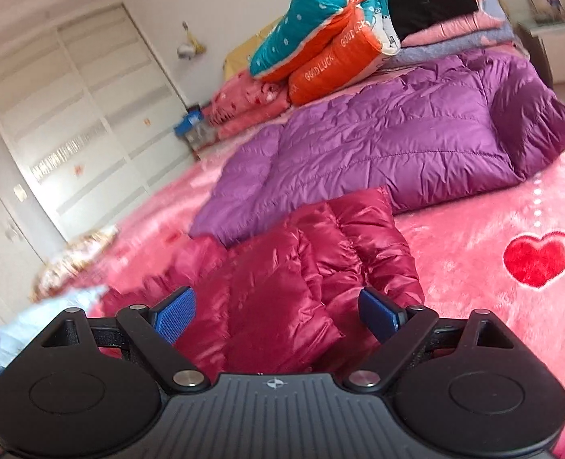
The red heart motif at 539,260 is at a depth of 139 millimetres.
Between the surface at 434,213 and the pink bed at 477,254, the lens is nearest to the pink bed at 477,254.
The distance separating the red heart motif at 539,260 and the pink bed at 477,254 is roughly 48 millimetres.
